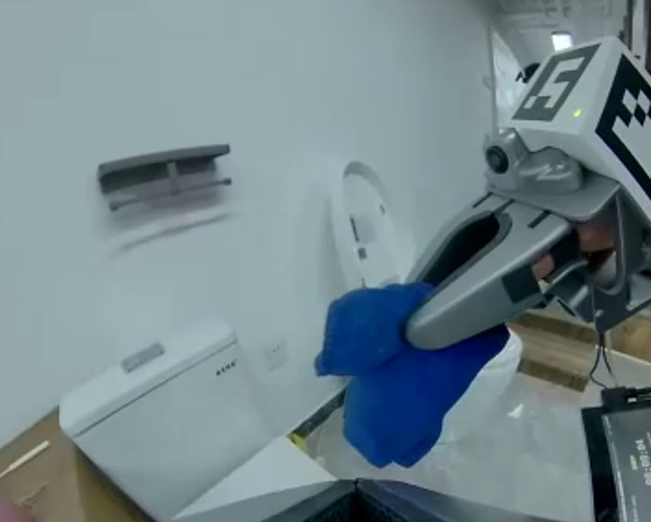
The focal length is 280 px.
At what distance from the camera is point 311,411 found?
3.477 feet

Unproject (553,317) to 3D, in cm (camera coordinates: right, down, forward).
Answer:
(134.6, 26.1, 132.6)

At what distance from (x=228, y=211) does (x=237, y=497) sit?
0.705m

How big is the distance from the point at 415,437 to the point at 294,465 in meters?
0.510

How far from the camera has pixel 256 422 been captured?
567mm

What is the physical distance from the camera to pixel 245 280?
0.829 meters

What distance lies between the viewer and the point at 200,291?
2.405 feet

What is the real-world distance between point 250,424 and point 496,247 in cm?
62.7

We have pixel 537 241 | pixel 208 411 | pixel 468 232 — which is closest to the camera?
pixel 537 241

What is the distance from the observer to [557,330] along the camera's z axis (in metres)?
1.304

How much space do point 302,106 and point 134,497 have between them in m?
1.147

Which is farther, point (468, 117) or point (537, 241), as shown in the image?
point (468, 117)

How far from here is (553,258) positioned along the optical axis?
11.7 cm

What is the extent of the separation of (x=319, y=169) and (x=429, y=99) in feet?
3.288

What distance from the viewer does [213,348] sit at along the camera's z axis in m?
0.505

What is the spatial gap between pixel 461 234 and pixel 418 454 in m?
0.146

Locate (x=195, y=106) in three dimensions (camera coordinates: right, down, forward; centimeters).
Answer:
(-33.3, -41.0, 69.5)

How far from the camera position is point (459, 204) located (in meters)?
1.920

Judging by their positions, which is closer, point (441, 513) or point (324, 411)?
point (441, 513)

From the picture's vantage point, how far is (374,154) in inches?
47.55

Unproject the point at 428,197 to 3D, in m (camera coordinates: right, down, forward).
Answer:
(0.573, -0.381, 1.571)

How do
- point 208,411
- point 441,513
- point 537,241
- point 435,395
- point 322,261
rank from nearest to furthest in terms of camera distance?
point 441,513
point 537,241
point 435,395
point 208,411
point 322,261

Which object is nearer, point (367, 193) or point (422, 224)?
point (367, 193)
